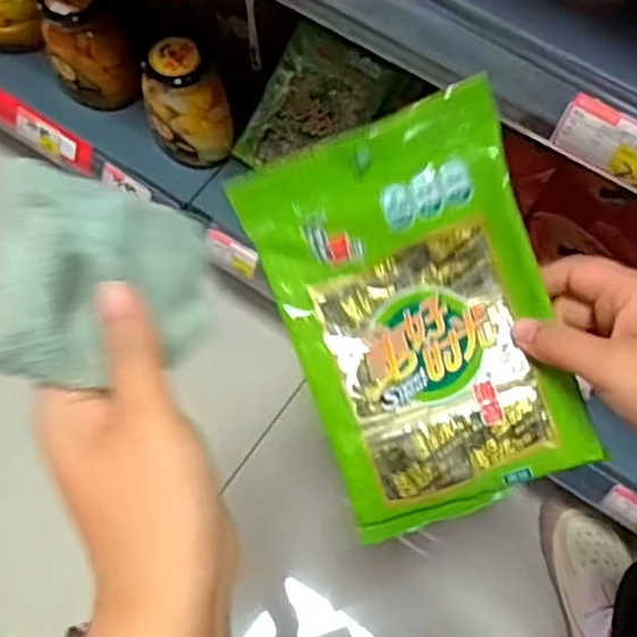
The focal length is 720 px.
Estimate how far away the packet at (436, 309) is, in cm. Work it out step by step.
Edges: (353, 130), (499, 496)
Real size ≈ 20.8 cm
Apparent size = √((499 − 353)² + (496 − 130)²) = 394 px
Depth = focal length × real size / apparent size = 720 × 20.8 / 394 = 38.0 cm
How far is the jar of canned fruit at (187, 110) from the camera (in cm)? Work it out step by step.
Edges: (172, 35), (205, 168)
Real size ≈ 15.3 cm
Apparent size = √((205 − 172)² + (168 − 35)²) = 137 px
Depth = focal length × real size / apparent size = 720 × 15.3 / 137 = 80.4 cm
